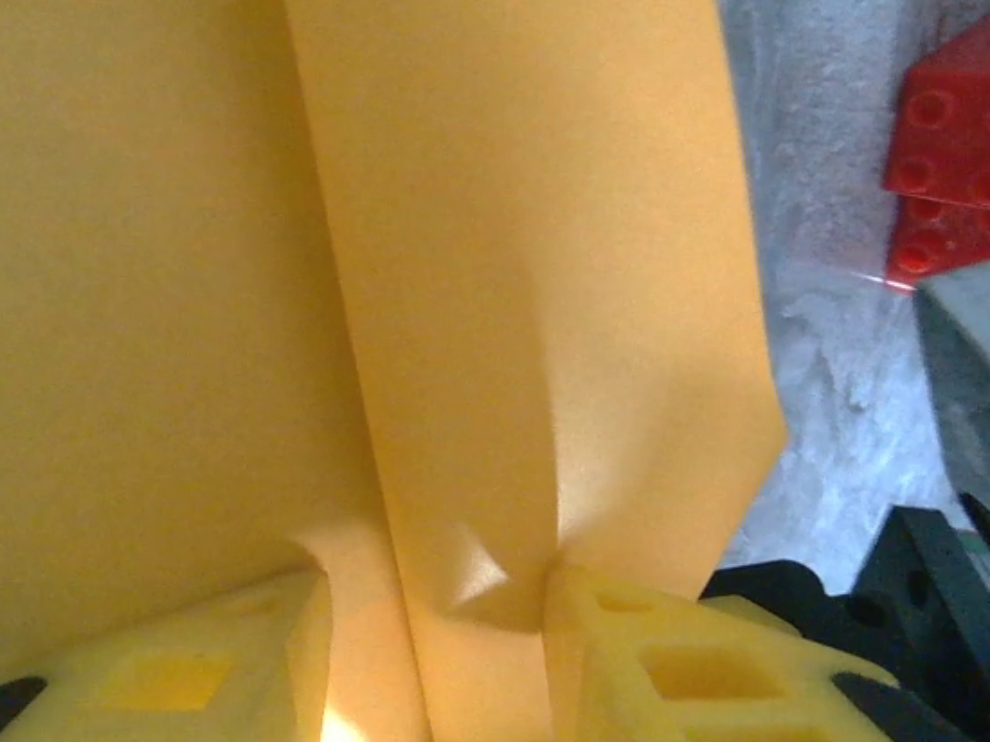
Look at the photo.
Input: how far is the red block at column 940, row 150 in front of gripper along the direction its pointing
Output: around 105 millimeters
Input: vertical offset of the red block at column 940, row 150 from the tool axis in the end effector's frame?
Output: 41 millimeters up
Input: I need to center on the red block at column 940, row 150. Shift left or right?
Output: right
